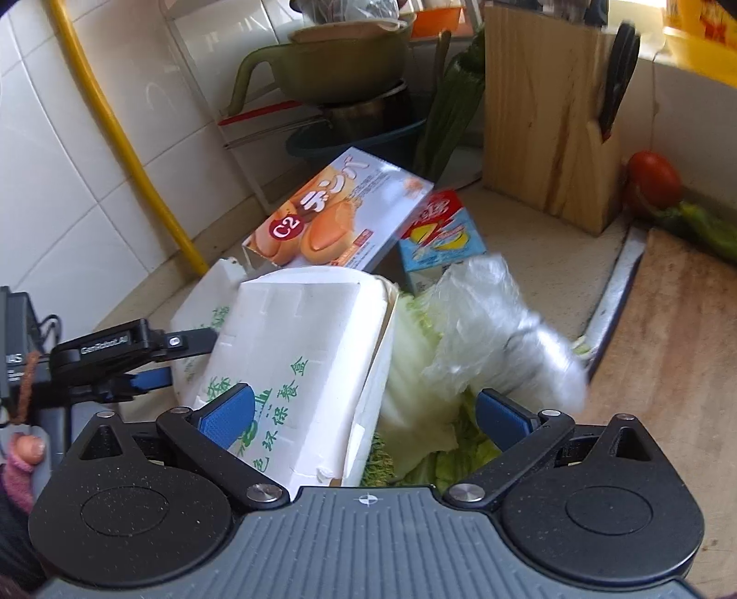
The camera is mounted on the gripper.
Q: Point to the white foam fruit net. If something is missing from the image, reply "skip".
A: skip
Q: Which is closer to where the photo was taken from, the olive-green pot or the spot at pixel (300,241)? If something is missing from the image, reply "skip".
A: Comparing the olive-green pot with the spot at pixel (300,241), the nearer to the camera is the spot at pixel (300,241).
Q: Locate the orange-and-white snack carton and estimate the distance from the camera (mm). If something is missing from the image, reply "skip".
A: (341,212), 244 mm
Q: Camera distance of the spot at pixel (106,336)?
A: The distance between the lens and the spot at pixel (106,336) is 149 mm.
